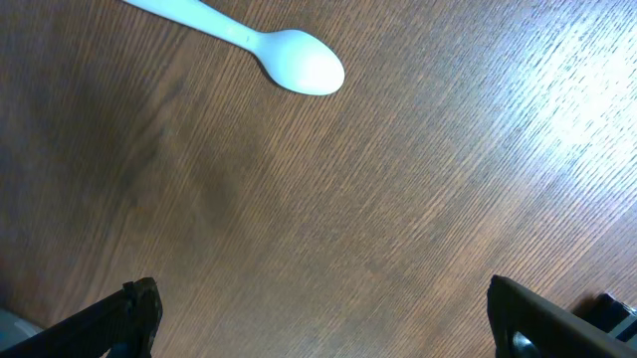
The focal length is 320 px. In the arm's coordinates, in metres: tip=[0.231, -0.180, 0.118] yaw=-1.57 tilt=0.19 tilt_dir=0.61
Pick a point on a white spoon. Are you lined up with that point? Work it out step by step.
White spoon: pixel (302, 64)
Spot straight below the gripper: (337, 179)
Error right in the image ≈ -0.021 m
Error up in the image ≈ 0.073 m
Image right, in the arm's axes = (cos(yaw), sin(yaw)) = (cos(-1.57), sin(-1.57)) = (0.001, -1.000)
Image up, in the arm's axes = (-sin(yaw), cos(yaw)) = (1.000, 0.001)
Move = error right * image right + error up * image up = -0.021 * (0.001, -1.000) + 0.073 * (1.000, 0.001) = (0.073, 0.021) m
New position = tip + move = (0.231, -0.180) + (0.073, 0.021) = (0.304, -0.159) m
Length of the move = sqrt(0.073^2 + 0.021^2) = 0.076 m
Lined up (within 0.02 m)? 0.076 >= 0.02, so no
